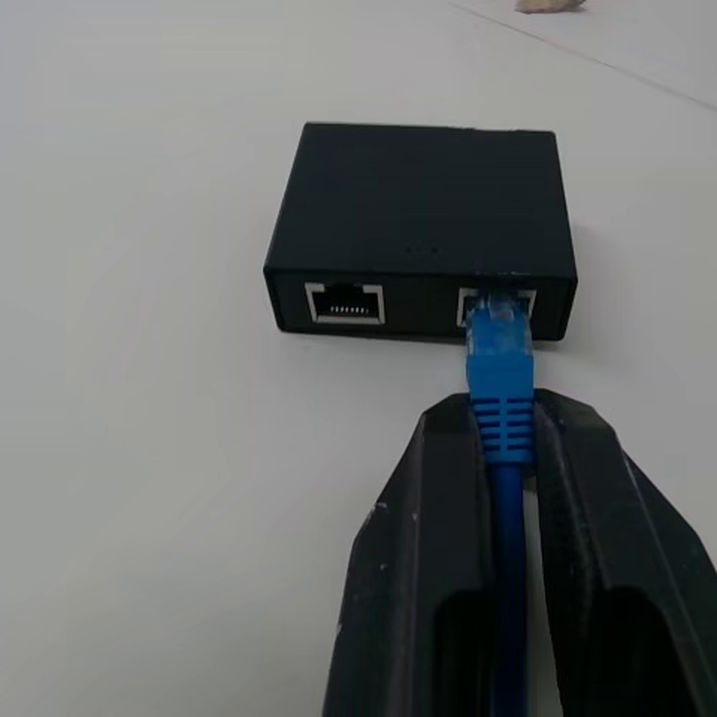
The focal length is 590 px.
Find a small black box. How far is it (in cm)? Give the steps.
Location: (407, 220)
Edge pixels: (275, 227), (569, 236)
Span in pixels = √((569 - 275)² + (236 - 227)²) = 294 px
Physical span ≈ 5.5 cm
Distance from the camera = focal length × physical span / span in pixels = 590 × 5.5 / 294 = 11.0 cm
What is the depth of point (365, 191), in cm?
11.4
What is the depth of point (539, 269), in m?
0.105
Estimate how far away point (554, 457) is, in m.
0.073
